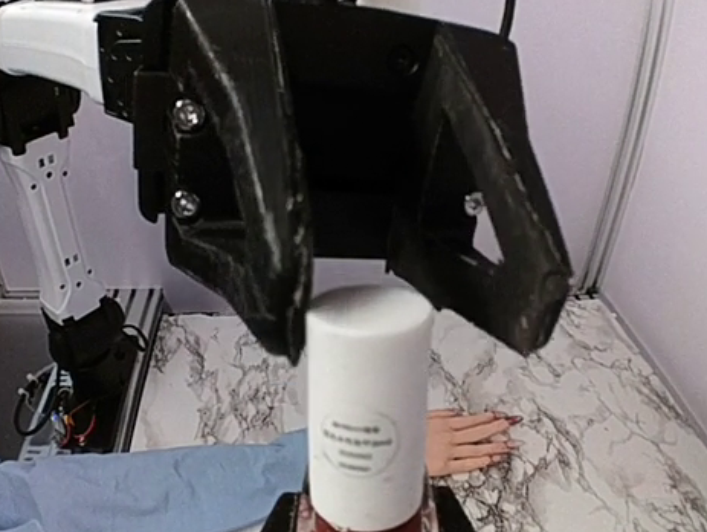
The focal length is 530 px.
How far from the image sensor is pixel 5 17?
0.984ft

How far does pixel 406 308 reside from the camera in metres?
0.063

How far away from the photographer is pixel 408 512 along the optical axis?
69mm

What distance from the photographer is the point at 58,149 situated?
41.8 centimetres

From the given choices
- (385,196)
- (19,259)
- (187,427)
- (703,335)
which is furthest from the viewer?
(19,259)

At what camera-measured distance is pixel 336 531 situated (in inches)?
2.64

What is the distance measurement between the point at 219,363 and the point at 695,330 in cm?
65.5

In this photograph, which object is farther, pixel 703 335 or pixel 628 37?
pixel 628 37

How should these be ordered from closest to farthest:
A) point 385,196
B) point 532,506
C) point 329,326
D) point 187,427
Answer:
point 329,326 < point 385,196 < point 532,506 < point 187,427

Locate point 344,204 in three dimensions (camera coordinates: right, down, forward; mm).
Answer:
(-2, -17, 142)

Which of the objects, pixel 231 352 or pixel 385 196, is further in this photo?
pixel 231 352

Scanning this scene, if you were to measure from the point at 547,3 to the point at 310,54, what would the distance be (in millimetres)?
659

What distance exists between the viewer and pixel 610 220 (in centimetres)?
81.2

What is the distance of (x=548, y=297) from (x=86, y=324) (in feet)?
1.744

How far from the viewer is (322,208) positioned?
5.53 inches

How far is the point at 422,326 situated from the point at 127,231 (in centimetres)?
77.1

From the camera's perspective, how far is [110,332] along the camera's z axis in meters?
0.535

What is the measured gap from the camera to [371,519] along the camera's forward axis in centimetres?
6.6

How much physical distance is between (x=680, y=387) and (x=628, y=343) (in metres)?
0.111

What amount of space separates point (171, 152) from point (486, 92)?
0.236 feet

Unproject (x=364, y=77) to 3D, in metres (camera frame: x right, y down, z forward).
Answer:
(0.003, -0.047, 0.126)

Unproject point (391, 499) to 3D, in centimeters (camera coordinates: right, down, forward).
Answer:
(0.5, 3.1, 6.6)

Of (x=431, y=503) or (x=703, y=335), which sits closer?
(x=431, y=503)
